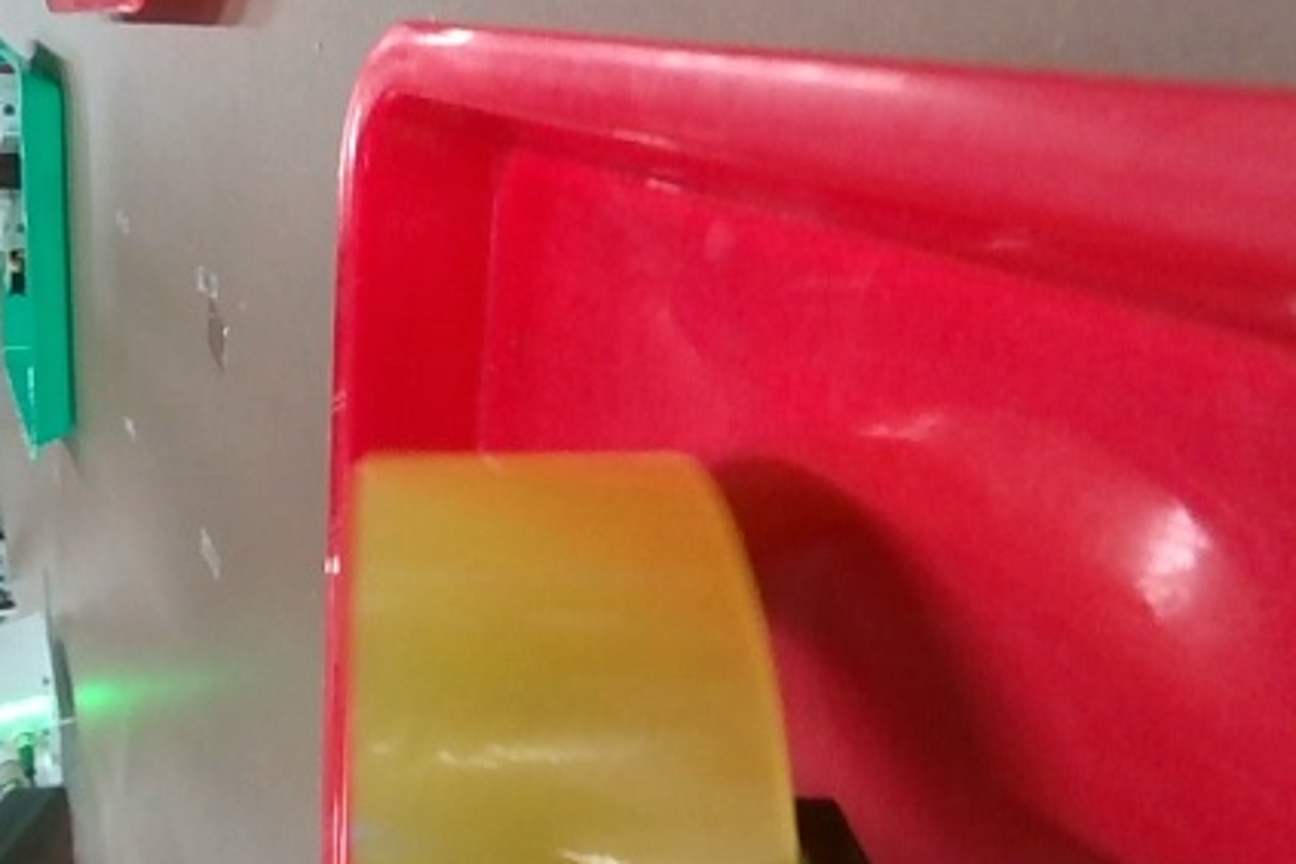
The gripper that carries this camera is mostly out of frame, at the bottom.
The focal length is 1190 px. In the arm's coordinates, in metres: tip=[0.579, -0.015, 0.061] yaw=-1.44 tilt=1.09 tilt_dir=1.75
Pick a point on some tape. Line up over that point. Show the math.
Tape: at (565, 816)
Spot straight below the gripper: (431, 822)
Gap right in the image ≈ 0.037 m
Gap up in the image ≈ 0.019 m
Image right, in the arm's axes = (cos(yaw), sin(yaw)) = (cos(-1.44), sin(-1.44)) = (0.130, -0.991)
Image up, in the arm's axes = (-sin(yaw), cos(yaw)) = (0.991, 0.130)
Move = gap right · image right + gap up · image up = 0.037 · (0.130, -0.991) + 0.019 · (0.991, 0.130) = (0.024, -0.034) m
Target = tip + move = (0.579, -0.015) + (0.024, -0.034) = (0.603, -0.049) m
Length of the move = √(0.024² + (-0.034)²) = 0.042 m
Lined up to begin with (within 0.02 m)? 0.042 ≥ 0.02, so no
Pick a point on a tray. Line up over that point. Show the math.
Tray: at (994, 448)
Spot straight below the gripper: (431, 822)
Gap right in the image ≈ 0.039 m
Gap up in the image ≈ 0.053 m
Image right, in the arm's axes = (cos(yaw), sin(yaw)) = (cos(-1.44), sin(-1.44)) = (0.130, -0.991)
Image up, in the arm's axes = (-sin(yaw), cos(yaw)) = (0.991, 0.130)
Move = gap right · image right + gap up · image up = 0.039 · (0.130, -0.991) + 0.053 · (0.991, 0.130) = (0.058, -0.032) m
Target = tip + move = (0.579, -0.015) + (0.058, -0.032) = (0.637, -0.047) m
Length of the move = √(0.058² + (-0.032)²) = 0.066 m
Lined up to begin with (within 0.02 m)? 0.066 ≥ 0.02, so no
